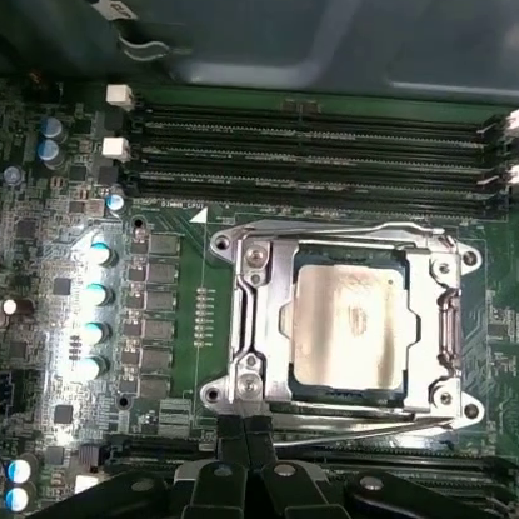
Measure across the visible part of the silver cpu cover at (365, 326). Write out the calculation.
Actual size ~ 8.2 cm
Endpoints: (231, 324), (459, 328)
Size in pixels = sqrt((459 - 231)**2 + (328 - 324)**2) = 228 px
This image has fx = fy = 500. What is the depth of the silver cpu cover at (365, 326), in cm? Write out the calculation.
Depth = focal length * actual size / size in pixels = 500 * 8.2 / 228 = 18.0 cm
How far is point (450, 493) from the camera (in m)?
0.171
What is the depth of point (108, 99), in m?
0.177
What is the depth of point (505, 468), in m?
0.170
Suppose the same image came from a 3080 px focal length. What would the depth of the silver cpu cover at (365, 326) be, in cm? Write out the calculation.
Depth = focal length * actual size / size in pixels = 3080 * 8.2 / 228 = 110.8 cm
